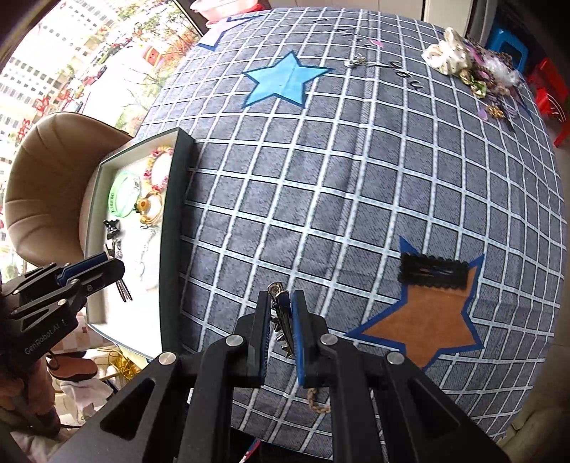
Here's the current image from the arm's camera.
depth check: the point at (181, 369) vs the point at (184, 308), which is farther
The point at (184, 308)
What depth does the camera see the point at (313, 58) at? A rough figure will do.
22 cm
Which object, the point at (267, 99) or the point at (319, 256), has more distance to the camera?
The point at (267, 99)
